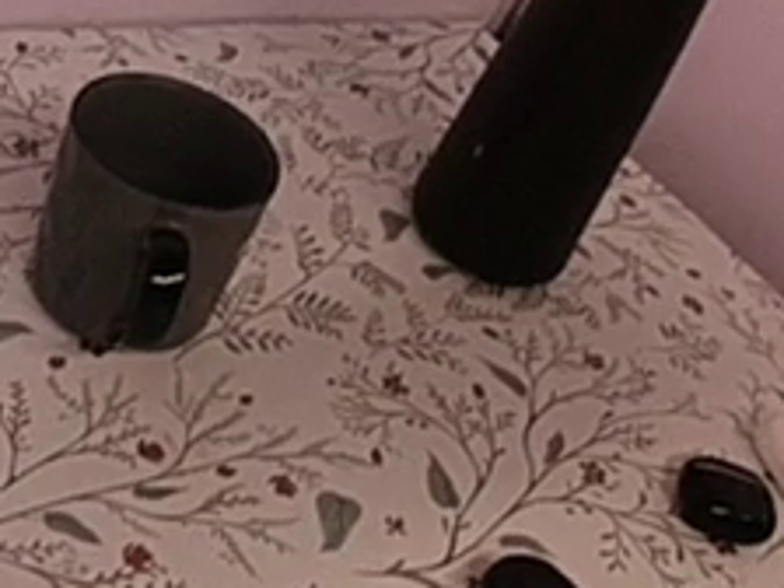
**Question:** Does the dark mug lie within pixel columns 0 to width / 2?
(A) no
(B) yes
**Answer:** B

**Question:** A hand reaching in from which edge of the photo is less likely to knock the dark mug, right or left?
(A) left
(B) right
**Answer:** B

